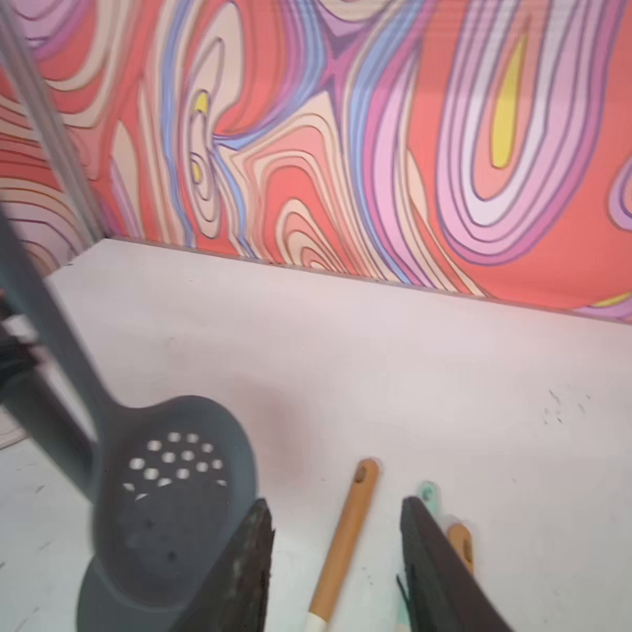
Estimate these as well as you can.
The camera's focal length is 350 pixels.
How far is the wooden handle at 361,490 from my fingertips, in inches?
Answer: 10.0 inches
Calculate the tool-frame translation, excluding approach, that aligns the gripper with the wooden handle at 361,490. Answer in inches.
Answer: right 0.8 inches, down 7.6 inches
